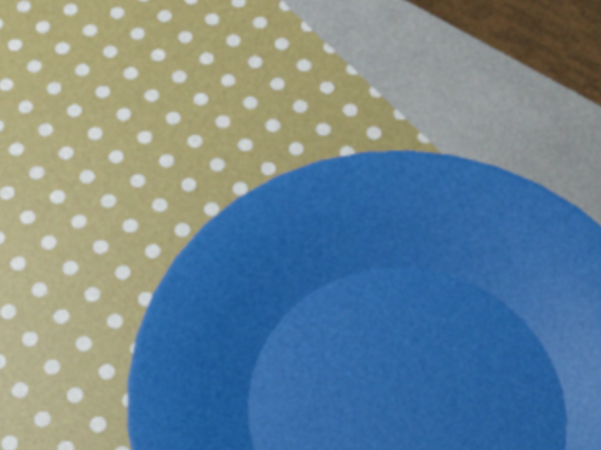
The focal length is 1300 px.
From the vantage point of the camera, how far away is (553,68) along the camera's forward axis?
5.319ft

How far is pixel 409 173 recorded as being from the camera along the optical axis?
0.57m

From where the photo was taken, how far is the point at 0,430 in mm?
535

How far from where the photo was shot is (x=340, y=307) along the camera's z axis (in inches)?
22.08

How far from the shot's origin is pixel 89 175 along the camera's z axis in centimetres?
59.4

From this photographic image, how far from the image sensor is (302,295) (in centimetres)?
56.3

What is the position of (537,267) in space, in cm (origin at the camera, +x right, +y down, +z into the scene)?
(10.1, 1.8, 56.4)

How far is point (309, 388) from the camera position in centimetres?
54.3

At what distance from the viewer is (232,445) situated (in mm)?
527

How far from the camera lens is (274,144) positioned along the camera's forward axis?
0.60 metres
